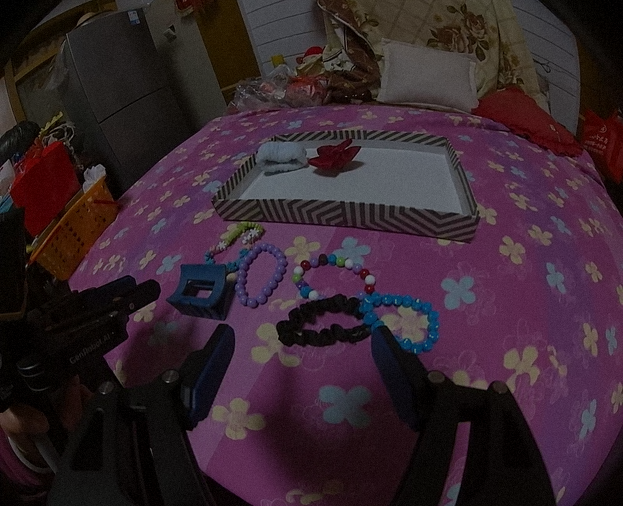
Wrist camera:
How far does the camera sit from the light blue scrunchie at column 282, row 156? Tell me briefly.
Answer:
That's 0.360 meters.
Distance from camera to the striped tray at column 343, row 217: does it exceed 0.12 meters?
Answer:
yes
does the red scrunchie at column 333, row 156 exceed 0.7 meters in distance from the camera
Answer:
no
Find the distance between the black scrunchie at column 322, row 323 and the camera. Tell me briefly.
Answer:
Close to 0.199 meters.
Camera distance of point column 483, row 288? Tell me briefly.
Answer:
Looks like 0.177 meters.
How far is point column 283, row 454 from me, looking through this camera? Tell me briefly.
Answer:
Close to 0.134 meters.
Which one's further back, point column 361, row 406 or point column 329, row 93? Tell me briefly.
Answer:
Point column 329, row 93 is further.
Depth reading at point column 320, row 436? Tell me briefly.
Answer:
That's 0.138 meters.
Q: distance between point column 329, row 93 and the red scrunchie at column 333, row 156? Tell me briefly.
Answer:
Around 0.714 meters, point to point.
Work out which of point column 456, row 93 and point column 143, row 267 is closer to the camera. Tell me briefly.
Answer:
Pretty sure it's point column 143, row 267.
